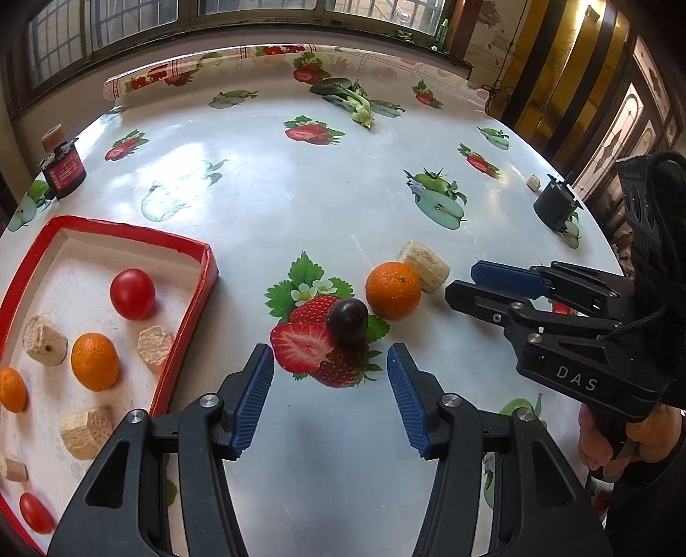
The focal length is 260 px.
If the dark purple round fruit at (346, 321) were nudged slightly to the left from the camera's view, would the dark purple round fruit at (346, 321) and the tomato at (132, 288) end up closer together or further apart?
Closer together
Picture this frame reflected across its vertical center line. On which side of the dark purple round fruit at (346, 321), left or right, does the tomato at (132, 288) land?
Right
